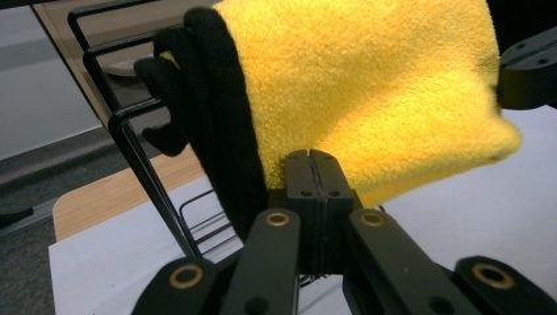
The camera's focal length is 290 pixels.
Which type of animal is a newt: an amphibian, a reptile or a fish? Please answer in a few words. An amphibian
Straight-line distance, the spot at x=128, y=236 to the spot at pixel x=210, y=131 in cm? Straight line: 32.7cm.
How long would a straight line from the spot at x=74, y=272 to the spot at x=372, y=137 be in cm? It's about 36.6cm.
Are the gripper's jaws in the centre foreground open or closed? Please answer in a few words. Closed
Camera-to-spot at x=372, y=137 range in cm? Estimated at 10.7cm.
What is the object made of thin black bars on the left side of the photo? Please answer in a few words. A black wire rack
Give me the range from the camera to the spot at pixel x=210, y=131. (Unit: cm) 8.8cm.
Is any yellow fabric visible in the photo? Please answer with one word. Yes
